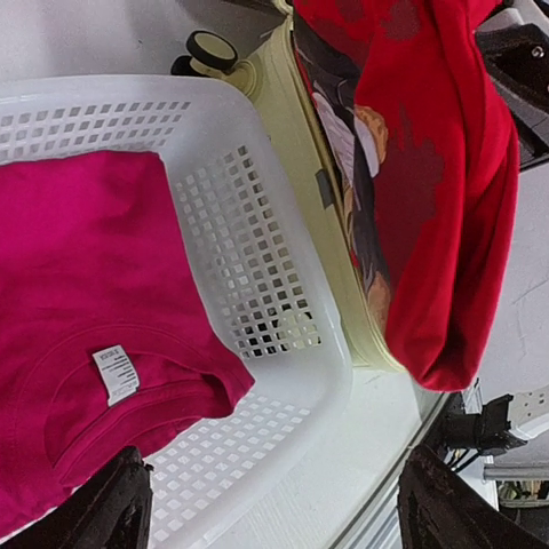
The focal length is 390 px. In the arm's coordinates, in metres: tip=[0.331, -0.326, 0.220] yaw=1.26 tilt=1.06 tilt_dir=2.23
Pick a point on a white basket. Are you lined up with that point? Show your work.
White basket: at (255, 263)
Where the gripper would land if it went straight down: (74, 421)
Error right in the picture: about 0.116 m
Error up in the picture: about 0.127 m
Picture right, in the arm's axes = (cos(yaw), sin(yaw)) = (cos(1.26), sin(1.26)) = (0.306, 0.952)
Picture up, in the arm's axes = (-sin(yaw), cos(yaw)) = (-0.952, 0.306)
Move = error right * picture right + error up * picture up = 0.116 * (0.306, 0.952) + 0.127 * (-0.952, 0.306) = (-0.085, 0.149) m
Target = tip + move = (0.331, -0.326) + (-0.085, 0.149) = (0.246, -0.177) m
Distance to move = sqrt((-0.085)^2 + 0.149^2) = 0.172 m
Lined up (within 0.02 m)? 0.172 >= 0.02, so no
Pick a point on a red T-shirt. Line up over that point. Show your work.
Red T-shirt: at (56, 262)
Where the gripper would land if it went straight down: (74, 421)
Error right in the picture: about -0.025 m
Error up in the picture: about 0.100 m
Picture right, in the arm's axes = (cos(yaw), sin(yaw)) = (cos(1.26), sin(1.26)) = (0.306, 0.952)
Picture up, in the arm's axes = (-sin(yaw), cos(yaw)) = (-0.952, 0.306)
Move = error right * picture right + error up * picture up = -0.025 * (0.306, 0.952) + 0.100 * (-0.952, 0.306) = (-0.103, 0.007) m
Target = tip + move = (0.331, -0.326) + (-0.103, 0.007) = (0.228, -0.319) m
Distance to move = sqrt((-0.103)^2 + 0.007^2) = 0.103 m
Lined up before the move (within 0.02 m)? 0.103 >= 0.02, so no
